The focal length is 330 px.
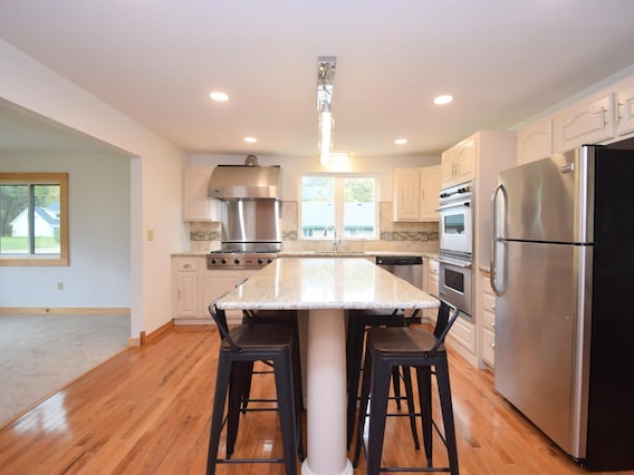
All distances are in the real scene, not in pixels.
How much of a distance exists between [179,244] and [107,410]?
7.60ft

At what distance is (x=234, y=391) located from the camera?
1.61 meters

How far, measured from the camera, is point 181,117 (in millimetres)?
3068

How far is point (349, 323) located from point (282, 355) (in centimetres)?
63

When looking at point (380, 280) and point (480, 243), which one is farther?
point (480, 243)

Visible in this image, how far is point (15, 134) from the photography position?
3714 mm

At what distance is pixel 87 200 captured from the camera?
4.59 meters

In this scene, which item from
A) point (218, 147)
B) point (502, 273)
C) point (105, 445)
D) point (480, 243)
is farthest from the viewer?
point (218, 147)

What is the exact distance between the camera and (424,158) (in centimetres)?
457

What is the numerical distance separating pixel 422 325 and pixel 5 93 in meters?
4.23

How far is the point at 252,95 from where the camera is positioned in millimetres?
2521

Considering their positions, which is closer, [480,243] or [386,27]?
[386,27]

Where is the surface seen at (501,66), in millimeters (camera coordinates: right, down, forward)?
(1166, -1079, 2018)

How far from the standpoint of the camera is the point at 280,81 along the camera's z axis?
2276 millimetres

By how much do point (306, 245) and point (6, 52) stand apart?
132 inches

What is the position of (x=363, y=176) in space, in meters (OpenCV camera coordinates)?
(0.68, -0.88, 4.70)

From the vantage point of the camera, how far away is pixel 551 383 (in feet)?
5.61

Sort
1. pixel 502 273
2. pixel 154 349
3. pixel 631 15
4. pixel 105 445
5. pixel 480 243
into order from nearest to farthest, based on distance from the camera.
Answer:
pixel 631 15 < pixel 105 445 < pixel 502 273 < pixel 480 243 < pixel 154 349

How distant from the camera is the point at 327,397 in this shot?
4.60 ft

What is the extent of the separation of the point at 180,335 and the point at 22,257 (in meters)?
2.84

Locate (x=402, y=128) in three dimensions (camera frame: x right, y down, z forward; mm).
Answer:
(879, -1114, 3316)

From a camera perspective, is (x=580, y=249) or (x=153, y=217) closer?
(x=580, y=249)

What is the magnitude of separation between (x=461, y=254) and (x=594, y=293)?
4.78 feet
